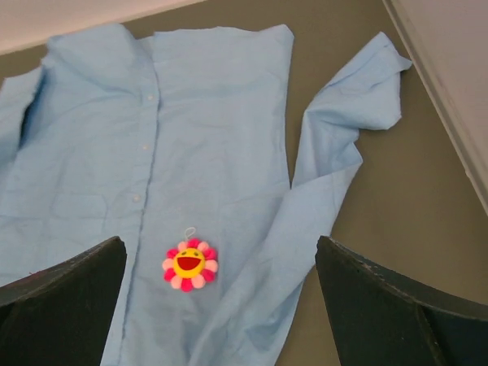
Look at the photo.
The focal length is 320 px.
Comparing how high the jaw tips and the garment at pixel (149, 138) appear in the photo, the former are lower.
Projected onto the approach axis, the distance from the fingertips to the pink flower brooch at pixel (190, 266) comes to 0.11 m.
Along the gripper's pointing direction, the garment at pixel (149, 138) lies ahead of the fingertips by 0.31 m.
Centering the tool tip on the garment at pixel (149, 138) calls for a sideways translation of 0.12 m left.
